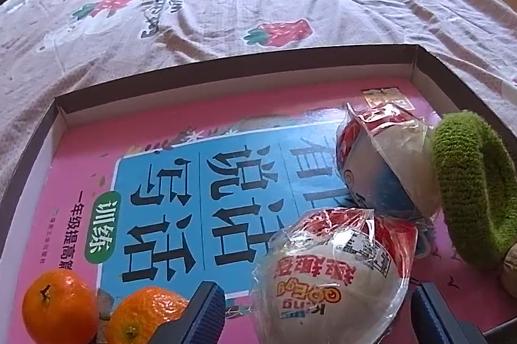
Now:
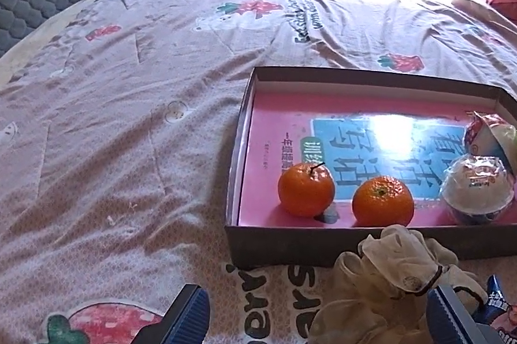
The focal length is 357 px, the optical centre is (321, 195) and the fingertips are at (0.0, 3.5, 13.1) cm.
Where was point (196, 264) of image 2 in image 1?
out of view
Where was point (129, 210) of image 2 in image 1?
out of view
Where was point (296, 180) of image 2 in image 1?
[28, 314]
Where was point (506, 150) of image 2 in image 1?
[405, 178]
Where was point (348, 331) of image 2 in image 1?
out of view
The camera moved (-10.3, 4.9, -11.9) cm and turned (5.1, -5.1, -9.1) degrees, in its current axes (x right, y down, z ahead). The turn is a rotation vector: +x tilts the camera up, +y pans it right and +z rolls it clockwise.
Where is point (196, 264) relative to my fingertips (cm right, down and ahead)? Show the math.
Same point in image 1: out of view, so can't triangulate
Depth ≈ 21.5 cm
Right of the camera ≈ -8.0 cm
Down from the camera ≈ 4.4 cm
From the fingertips = (right, down, depth) − fingertips = (-8.0, 4.4, 21.5) − (0.0, 3.5, 13.1) = (-8.0, 0.9, 8.4) cm
Would the fingertips close on that exact spot? no
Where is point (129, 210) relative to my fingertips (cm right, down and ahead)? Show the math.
Same point in image 1: out of view, so can't triangulate
Depth ≈ 23.8 cm
Right of the camera ≈ -14.3 cm
Down from the camera ≈ 1.1 cm
From the fingertips = (right, down, depth) − fingertips = (-14.3, 1.1, 23.8) − (0.0, 3.5, 13.1) = (-14.3, -2.4, 10.7) cm
Would the fingertips close on that exact spot? no
